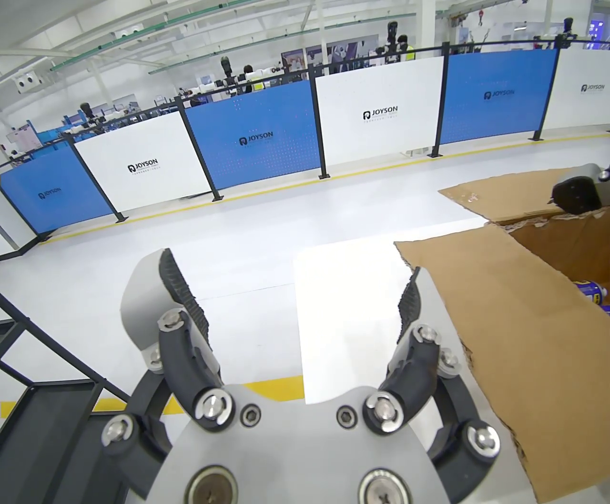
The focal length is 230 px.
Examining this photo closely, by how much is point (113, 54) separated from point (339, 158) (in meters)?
6.71

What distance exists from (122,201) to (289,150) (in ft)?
7.41

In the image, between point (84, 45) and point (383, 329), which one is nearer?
point (383, 329)

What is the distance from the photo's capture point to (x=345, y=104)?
243.6 centimetres

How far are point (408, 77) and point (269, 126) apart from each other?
5.163ft

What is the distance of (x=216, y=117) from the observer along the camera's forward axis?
2.44 metres

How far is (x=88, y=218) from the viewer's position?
2975 millimetres

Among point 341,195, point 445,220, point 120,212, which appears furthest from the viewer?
point 120,212

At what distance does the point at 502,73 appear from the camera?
229.2 centimetres

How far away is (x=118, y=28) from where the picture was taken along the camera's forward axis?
4.86m

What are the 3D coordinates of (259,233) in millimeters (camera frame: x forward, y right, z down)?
(2040, -330, -219)

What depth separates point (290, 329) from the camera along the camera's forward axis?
1.20m

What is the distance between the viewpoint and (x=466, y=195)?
0.32 meters

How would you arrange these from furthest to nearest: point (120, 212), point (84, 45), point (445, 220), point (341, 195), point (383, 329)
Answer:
point (84, 45) > point (120, 212) > point (341, 195) > point (445, 220) > point (383, 329)

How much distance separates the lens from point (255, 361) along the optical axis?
3.583 feet

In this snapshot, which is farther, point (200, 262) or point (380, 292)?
point (200, 262)

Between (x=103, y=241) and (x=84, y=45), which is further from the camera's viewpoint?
(x=84, y=45)

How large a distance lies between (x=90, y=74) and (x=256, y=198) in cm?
658.2

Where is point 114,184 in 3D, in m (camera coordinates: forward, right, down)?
(2.761, -2.290, -0.914)

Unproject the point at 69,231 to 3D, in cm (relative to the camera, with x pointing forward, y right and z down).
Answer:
(293.9, -309.1, -35.7)

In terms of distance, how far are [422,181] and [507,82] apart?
1598mm

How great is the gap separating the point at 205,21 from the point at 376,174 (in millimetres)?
6217

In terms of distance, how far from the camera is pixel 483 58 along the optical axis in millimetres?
2213
